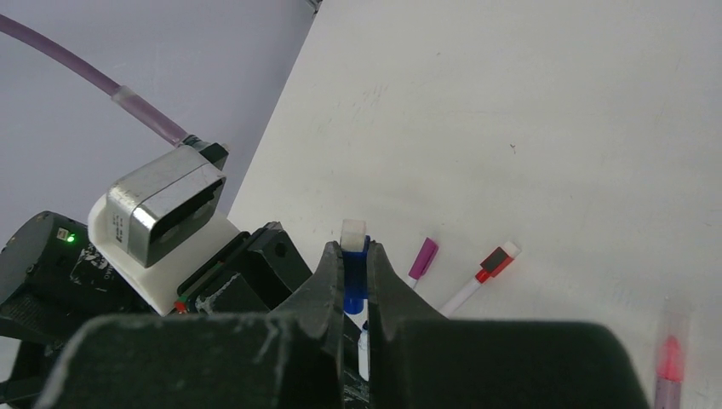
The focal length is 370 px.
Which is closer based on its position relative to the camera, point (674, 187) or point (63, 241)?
point (63, 241)

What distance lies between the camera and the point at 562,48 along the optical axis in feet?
1.122

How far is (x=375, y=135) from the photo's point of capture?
1.558 feet

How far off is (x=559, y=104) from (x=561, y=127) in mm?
24

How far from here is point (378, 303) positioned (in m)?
0.086

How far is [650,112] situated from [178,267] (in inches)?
13.27

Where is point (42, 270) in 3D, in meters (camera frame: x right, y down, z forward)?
(-0.159, 0.031, 0.181)

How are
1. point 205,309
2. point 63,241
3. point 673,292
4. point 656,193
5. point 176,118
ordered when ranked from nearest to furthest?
point 205,309
point 63,241
point 673,292
point 656,193
point 176,118

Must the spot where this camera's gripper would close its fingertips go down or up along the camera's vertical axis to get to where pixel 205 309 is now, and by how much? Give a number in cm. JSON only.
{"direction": "down", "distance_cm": 2.7}

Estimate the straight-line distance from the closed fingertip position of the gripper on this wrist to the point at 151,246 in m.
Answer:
0.086

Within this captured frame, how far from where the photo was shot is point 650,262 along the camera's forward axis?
24.5 centimetres

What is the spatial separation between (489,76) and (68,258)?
386 millimetres

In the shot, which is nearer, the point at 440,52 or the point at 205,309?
the point at 205,309

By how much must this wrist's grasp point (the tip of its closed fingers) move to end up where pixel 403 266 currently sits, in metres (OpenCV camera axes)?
(0.043, 0.042, 0.226)

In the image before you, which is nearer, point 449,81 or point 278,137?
point 449,81

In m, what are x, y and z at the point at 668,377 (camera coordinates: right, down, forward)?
(0.182, 0.100, 0.216)

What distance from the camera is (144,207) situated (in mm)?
142

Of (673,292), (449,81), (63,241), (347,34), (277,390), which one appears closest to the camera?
(277,390)

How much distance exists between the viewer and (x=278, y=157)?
62.3 centimetres

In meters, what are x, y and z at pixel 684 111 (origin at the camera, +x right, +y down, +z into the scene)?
(0.231, -0.069, 0.262)

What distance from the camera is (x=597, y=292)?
10.17 inches

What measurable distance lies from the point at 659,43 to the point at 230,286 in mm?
360

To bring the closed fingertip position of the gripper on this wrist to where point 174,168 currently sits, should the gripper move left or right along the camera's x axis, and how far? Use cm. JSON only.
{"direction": "left", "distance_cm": 7.8}

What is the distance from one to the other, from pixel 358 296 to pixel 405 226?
0.273 meters

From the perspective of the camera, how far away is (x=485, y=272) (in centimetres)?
30.9

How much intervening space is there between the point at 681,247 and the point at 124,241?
319 millimetres

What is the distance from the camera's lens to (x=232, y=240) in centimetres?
19.7
